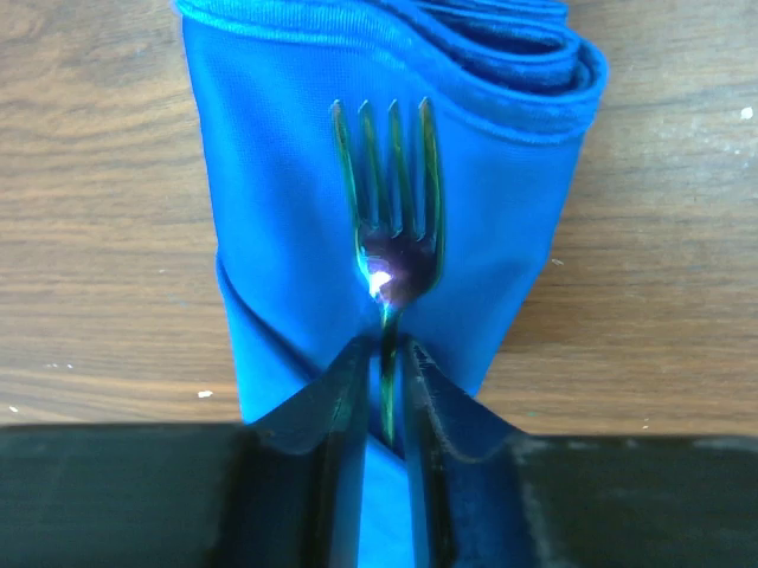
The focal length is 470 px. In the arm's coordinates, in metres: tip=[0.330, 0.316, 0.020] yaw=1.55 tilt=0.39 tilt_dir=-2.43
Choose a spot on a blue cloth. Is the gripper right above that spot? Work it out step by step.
Blue cloth: pixel (514, 83)
Where the gripper would land: (384, 347)
Offset right in the picture: about 0.029 m
Offset up in the picture: about 0.080 m
Picture right, in the arm's axes = (cos(yaw), sin(yaw)) = (cos(1.55), sin(1.55)) = (0.021, 1.000)
Picture up, in the arm's axes = (-sin(yaw), cos(yaw)) = (-1.000, 0.021)
Move = offset right * picture right + offset up * picture up = 0.029 * (0.021, 1.000) + 0.080 * (-1.000, 0.021) = (-0.079, 0.031) m
New position = tip + move = (0.330, 0.316) + (-0.079, 0.031) = (0.251, 0.347) m
Length of the move = sqrt((-0.079)^2 + 0.031^2) = 0.085 m
Lined up (within 0.02 m)? 0.085 >= 0.02, so no
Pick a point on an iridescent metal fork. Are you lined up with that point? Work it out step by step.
Iridescent metal fork: pixel (398, 251)
Where the gripper would land: (384, 347)
Offset right in the picture: about 0.005 m
Offset up in the picture: about 0.039 m
Picture right, in the arm's axes = (cos(yaw), sin(yaw)) = (cos(1.55), sin(1.55)) = (0.021, 1.000)
Picture up, in the arm's axes = (-sin(yaw), cos(yaw)) = (-1.000, 0.021)
Move = offset right * picture right + offset up * picture up = 0.005 * (0.021, 1.000) + 0.039 * (-1.000, 0.021) = (-0.039, 0.006) m
New position = tip + move = (0.330, 0.316) + (-0.039, 0.006) = (0.291, 0.322) m
Length of the move = sqrt((-0.039)^2 + 0.006^2) = 0.039 m
Lined up (within 0.02 m)? 0.039 >= 0.02, so no
